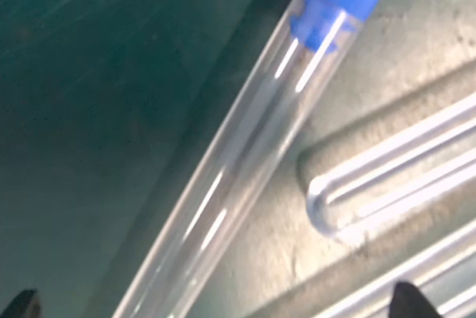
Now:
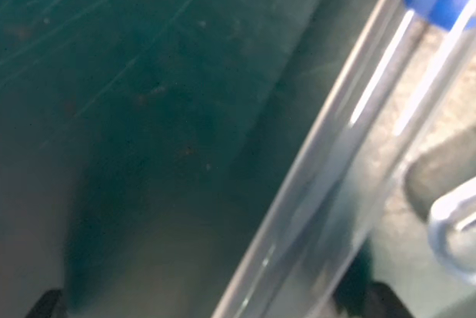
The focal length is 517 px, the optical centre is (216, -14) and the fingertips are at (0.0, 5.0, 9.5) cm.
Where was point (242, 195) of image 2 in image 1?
[173, 167]
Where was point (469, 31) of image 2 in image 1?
[330, 54]
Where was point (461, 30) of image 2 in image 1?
[323, 53]
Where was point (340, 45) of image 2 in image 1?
[248, 60]
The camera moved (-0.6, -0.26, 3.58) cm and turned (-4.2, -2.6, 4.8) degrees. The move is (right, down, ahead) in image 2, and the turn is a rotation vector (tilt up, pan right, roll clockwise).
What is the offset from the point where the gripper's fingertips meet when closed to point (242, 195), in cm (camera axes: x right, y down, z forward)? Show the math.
Match in image 1: (173, 167)
Lens distortion: small
With the camera's turn undone = (173, 167) rotated by (4.2, 2.6, -4.8) degrees = (211, 127)
Disparity in y = 127 − 195 = -68 px
Pixels from centre = 127 − (-14) = 141 px
Depth = (focal length × move down − pixels from centre × move ahead) / disparity = (517 × (-0.26) − 141 × 3.58) / (-68) = (-134.42 − 504.78) / (-68) = -639.2 / (-68) = 9.4 cm
Right of the camera ≈ 0.5 cm
Down from the camera ≈ 3.5 cm
From the fingertips = (right, down, depth) − fingertips = (0.5, 3.5, 9.4) − (0.0, 5.0, 9.5) = (0.5, -1.5, -0.1) cm
Between the fingers? maybe
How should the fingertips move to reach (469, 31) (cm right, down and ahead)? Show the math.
Match in image 1: (330, 54)
Lens distortion: small
With the camera's turn undone = (330, 54) rotated by (4.2, 2.6, -4.8) degrees = (358, 6)
Disparity in x = 358 − 469 = -111 px
Pixels from centre = 358 − 216 = 142 px
Depth = (focal length × move right − pixels from centre × move ahead) / disparity = (517 × (-0.6) − 142 × 3.58) / (-111) = (-310.2 − 508.36) / (-111) = -818.56 / (-111) = 7.4 cm
Right of the camera = (x − centre x) × depth / focal length = (469 − 216) × 7.4 / 517 = 3.6 cm
Down from the camera = (y − centre y) × depth / focal length = (31 − (-14)) × 7.4 / 517 = 0.6 cm
From the fingertips = (right, down, depth) − fingertips = (3.6, 0.6, 7.4) − (0.0, 5.0, 9.5) = (3.6, -4.4, -2.1) cm
Between the fingers? no
